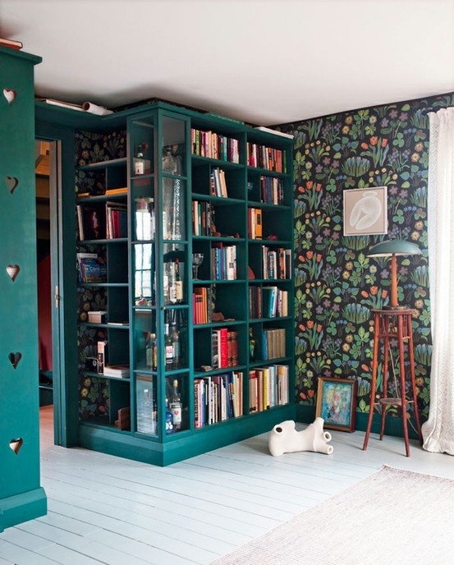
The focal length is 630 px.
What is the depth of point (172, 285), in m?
4.57
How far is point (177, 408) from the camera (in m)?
4.61
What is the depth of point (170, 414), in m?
4.54
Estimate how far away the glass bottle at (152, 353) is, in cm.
455.9
